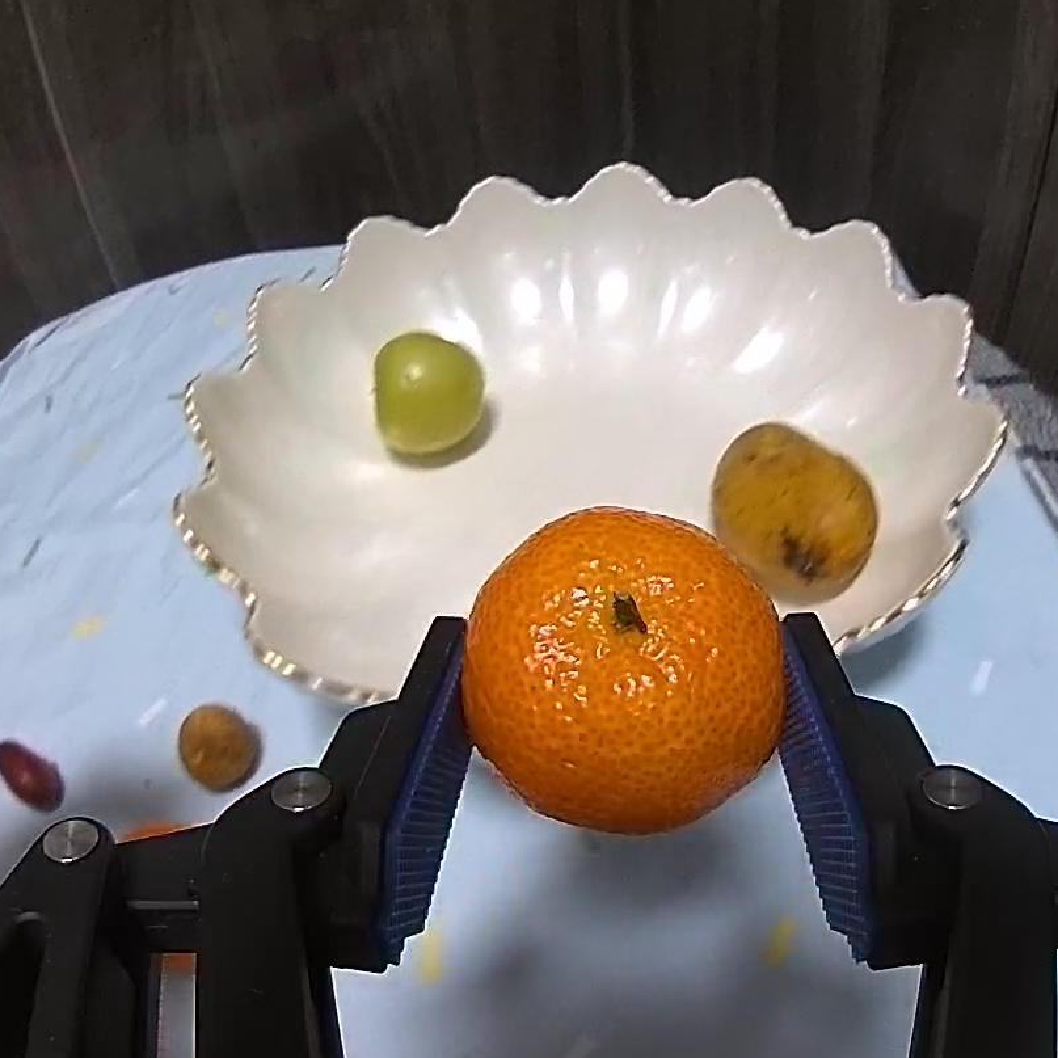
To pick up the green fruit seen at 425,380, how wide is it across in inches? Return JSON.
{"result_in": 1.7}
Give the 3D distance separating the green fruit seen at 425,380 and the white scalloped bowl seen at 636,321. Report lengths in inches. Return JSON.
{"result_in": 4.4}
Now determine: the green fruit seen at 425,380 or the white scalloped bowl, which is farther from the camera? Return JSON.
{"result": "white scalloped bowl"}
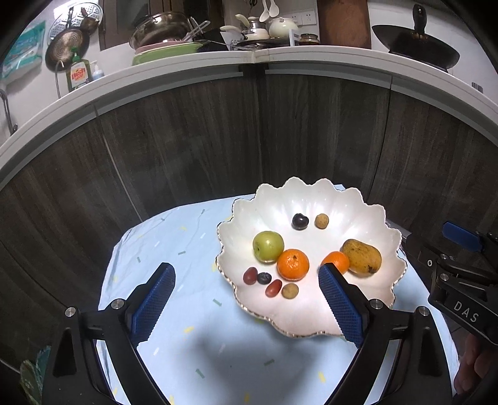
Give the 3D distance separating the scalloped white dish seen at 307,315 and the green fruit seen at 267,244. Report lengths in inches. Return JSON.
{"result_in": 4.7}
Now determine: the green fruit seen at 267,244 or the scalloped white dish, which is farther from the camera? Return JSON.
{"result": "green fruit"}
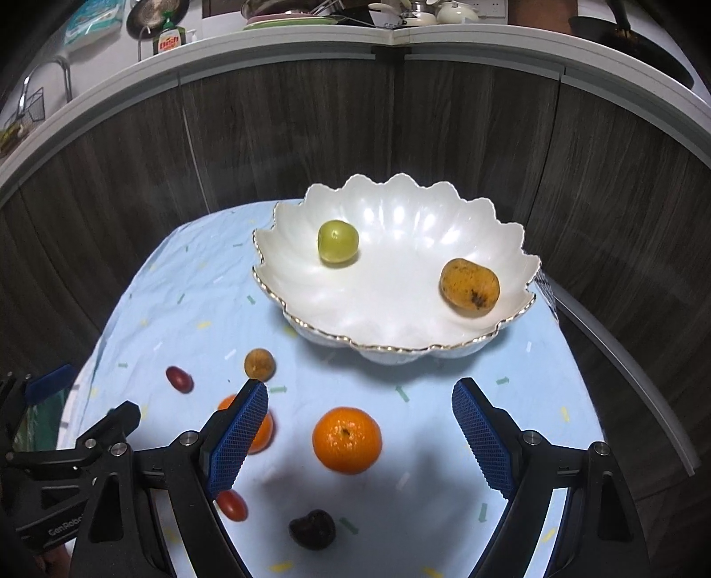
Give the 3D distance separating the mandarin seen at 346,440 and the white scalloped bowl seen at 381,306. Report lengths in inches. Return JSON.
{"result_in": 5.7}
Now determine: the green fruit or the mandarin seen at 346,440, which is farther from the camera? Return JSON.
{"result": "green fruit"}
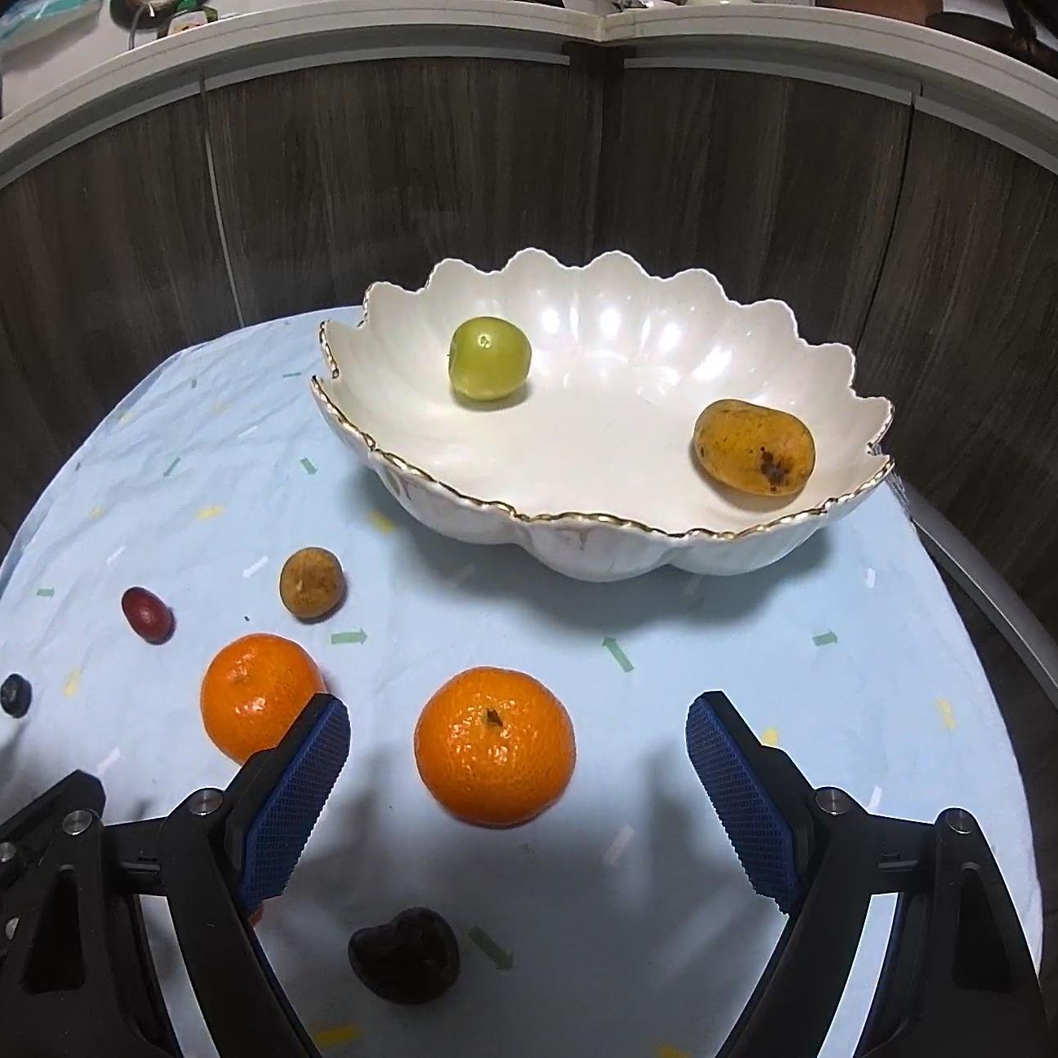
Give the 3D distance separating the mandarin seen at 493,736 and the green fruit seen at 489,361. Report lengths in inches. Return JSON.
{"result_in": 7.8}
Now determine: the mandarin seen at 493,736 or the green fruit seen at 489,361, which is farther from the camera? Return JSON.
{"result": "green fruit"}
